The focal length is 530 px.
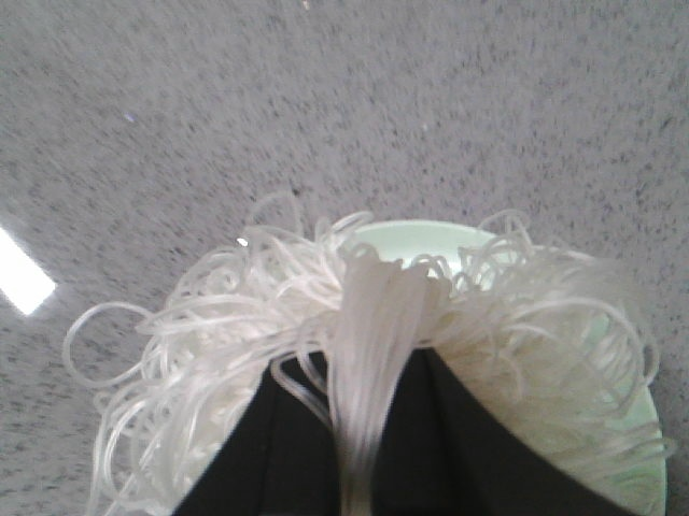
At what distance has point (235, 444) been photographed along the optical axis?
86 millimetres

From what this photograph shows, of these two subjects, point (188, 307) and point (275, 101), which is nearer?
point (188, 307)

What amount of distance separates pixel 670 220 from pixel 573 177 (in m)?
0.05

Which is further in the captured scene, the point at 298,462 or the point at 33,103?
the point at 33,103

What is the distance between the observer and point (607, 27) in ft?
1.03

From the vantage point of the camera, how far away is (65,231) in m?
0.30

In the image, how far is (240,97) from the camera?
323 mm

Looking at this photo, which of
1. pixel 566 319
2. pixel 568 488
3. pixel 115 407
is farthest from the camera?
pixel 115 407

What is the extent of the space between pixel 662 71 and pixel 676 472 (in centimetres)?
21.0

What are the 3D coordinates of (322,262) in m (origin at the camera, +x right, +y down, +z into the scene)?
(-0.005, 0.005, 0.149)

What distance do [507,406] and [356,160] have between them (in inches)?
7.24

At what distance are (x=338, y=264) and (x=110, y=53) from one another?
289mm

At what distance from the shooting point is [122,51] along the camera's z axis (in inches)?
13.86

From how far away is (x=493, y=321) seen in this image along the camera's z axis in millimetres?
141

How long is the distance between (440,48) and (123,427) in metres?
0.26

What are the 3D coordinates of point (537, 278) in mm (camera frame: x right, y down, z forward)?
(64, 11, 172)

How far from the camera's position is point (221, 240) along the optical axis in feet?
0.92

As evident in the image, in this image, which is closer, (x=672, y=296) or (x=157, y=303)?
(x=672, y=296)

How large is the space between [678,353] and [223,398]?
0.638 feet

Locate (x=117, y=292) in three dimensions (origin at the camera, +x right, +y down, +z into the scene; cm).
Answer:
(-11.5, 2.5, 27.6)

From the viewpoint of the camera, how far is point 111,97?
13.20 inches

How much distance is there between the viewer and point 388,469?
0.265 feet

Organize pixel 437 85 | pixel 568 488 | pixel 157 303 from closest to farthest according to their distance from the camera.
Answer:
pixel 568 488, pixel 157 303, pixel 437 85
